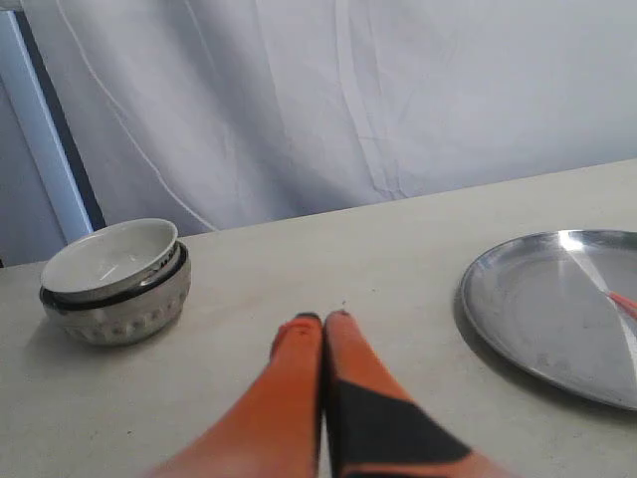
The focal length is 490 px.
**depth from camera for the spot at (110,127)
In cm, please. No need to be exact.**
69 centimeters

**Along the viewing direction, how far away is the stick @ (624,302) (cm)? No need to be exact.**
44 centimeters

**Which one is closer to the lens, the spot at (128,308) or the spot at (104,45), in this image?**
the spot at (128,308)

**Tell me: the spot at (68,463) or the spot at (72,316), which is nearer the camera?**
the spot at (68,463)

**I'm wondering how far the spot at (68,463) is from the stick @ (624,302). In cm, please. No need to be exact.**
47 centimeters

**Looking at this photo, is the plate @ (528,310) farther from the camera than the spot at (277,257)? True or false?**
false

**Less than 100 centimeters between the lens and the spot at (382,262)? True or false?**
true

**Estimate the real-world distance between the spot at (110,127) and the spot at (128,308). In cm, please. No need to be exact.**
36 centimeters

